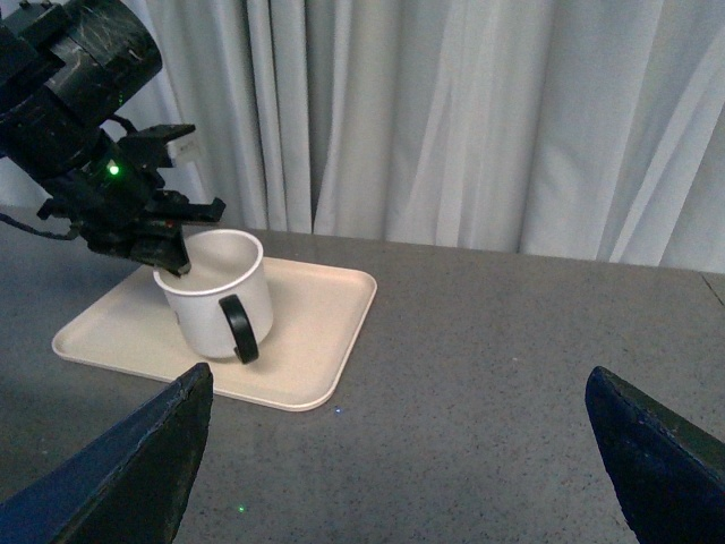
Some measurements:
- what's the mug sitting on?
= A pale, shallow tray.
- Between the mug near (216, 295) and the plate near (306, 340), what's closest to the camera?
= mug
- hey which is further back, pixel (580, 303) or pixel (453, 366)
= pixel (580, 303)
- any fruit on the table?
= No, none in view.
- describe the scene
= A black robot arm reaches in from the left with its gripper at the rim of a white mug, which has a black handle and sits on a pale tray. The tray is on a dark grey surface that is otherwise mostly empty, with light curtains behind it. Two dark gripper fingers poke in at the bottom corners.
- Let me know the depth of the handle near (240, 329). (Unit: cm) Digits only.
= 38.4
